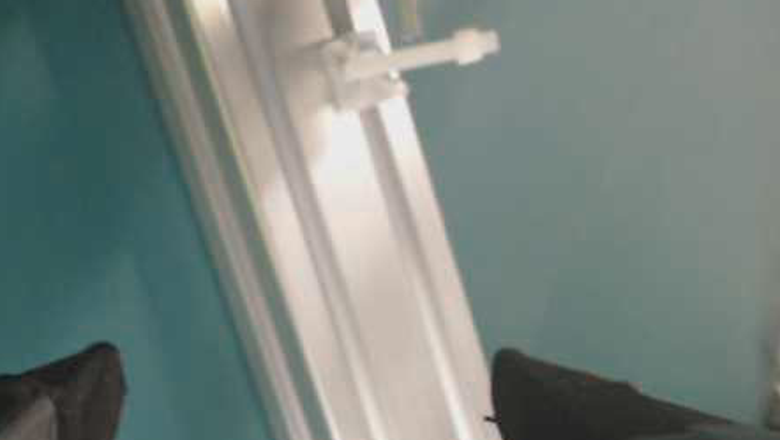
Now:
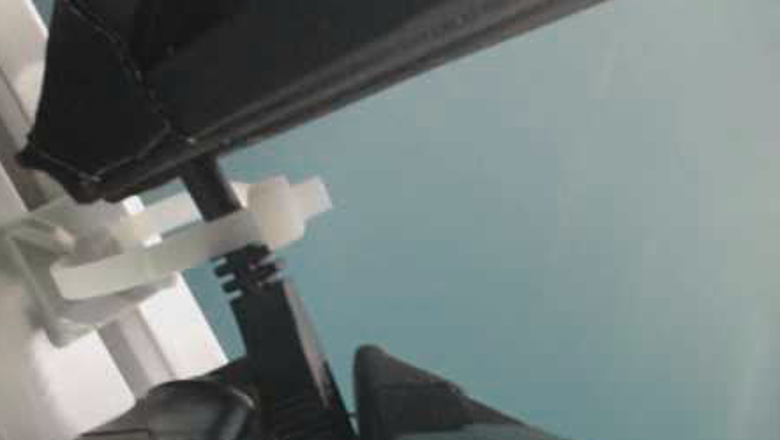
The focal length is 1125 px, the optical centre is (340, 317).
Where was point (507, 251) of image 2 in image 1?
[585, 161]
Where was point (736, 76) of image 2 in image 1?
[767, 85]
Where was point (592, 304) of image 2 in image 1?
[635, 213]
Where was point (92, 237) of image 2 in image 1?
[378, 58]
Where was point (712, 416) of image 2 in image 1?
[706, 315]
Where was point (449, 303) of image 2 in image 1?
[542, 183]
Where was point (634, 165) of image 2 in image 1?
[681, 127]
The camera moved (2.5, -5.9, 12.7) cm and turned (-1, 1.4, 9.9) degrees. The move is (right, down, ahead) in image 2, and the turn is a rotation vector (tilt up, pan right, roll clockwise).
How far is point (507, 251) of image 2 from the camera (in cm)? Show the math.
Match in image 1: (585, 161)
Lens distortion: small
Without the rotation = (585, 161) rotated by (1, -1.4, -9.9) degrees = (525, 104)
Parallax in y = 104 - 251 = -147 px
Pixels from centre = 104 - 317 = -213 px
Depth = (focal length * move down - pixels from centre * move ahead) / parallax = (1125 * (-5.9) - (-213) * 12.7) / (-147) = (-6637.5 - (-2705.1)) / (-147) = -3932.4 / (-147) = 26.8 cm
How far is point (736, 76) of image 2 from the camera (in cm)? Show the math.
Match in image 1: (767, 85)
Lens distortion: small
Without the rotation = (767, 85) rotated by (1, -1.4, -9.9) degrees = (690, -1)
Parallax in y = -1 - 76 = -77 px
Pixels from centre = -1 - 317 = -318 px
Depth = (focal length * move down - pixels from centre * move ahead) / parallax = (1125 * (-5.9) - (-318) * 12.7) / (-77) = (-6637.5 - (-4038.6)) / (-77) = -2598.9 / (-77) = 33.8 cm
